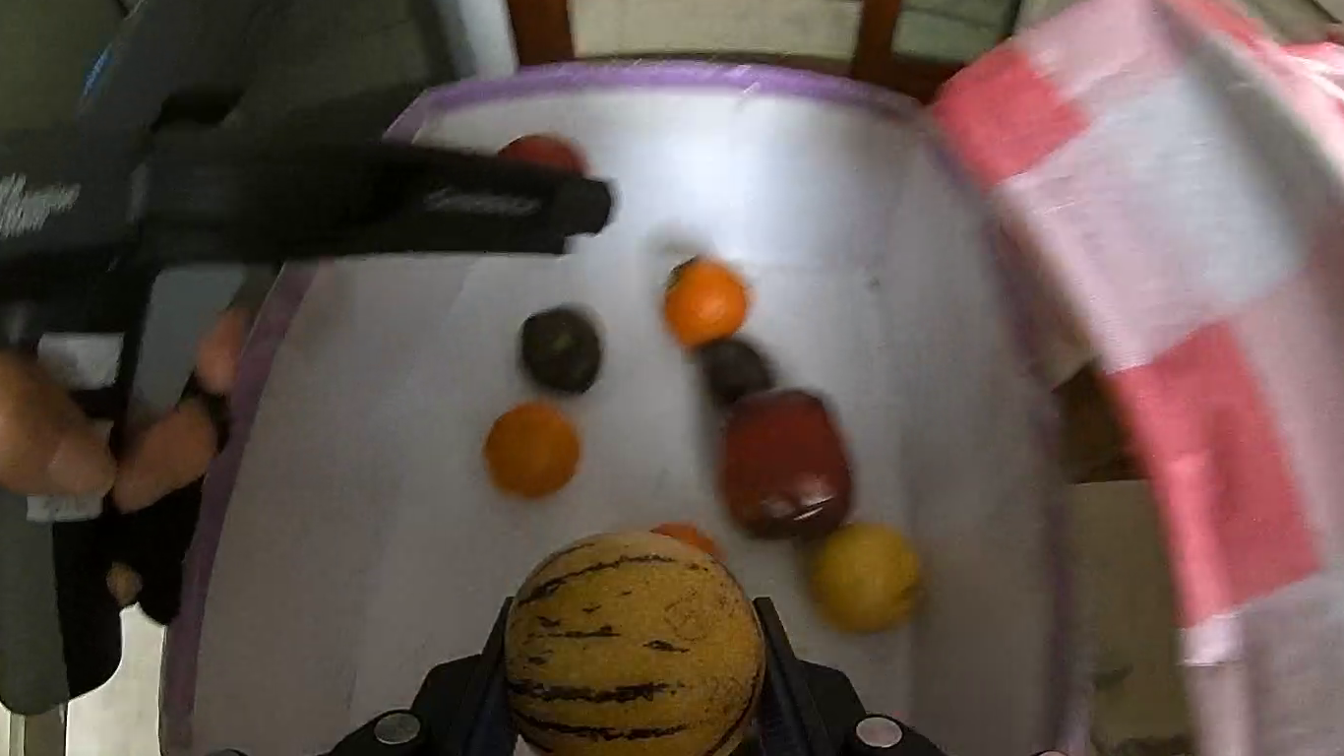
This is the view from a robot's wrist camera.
Operator: Depth to the oranges, please. (in centimetres)
Robot: 24.6 cm
Operator: What would you say the width of one of the oranges is, in centimetres?
Robot: 4.2 cm
Operator: The apple or the striped melon, which one's closer?
Robot: the striped melon
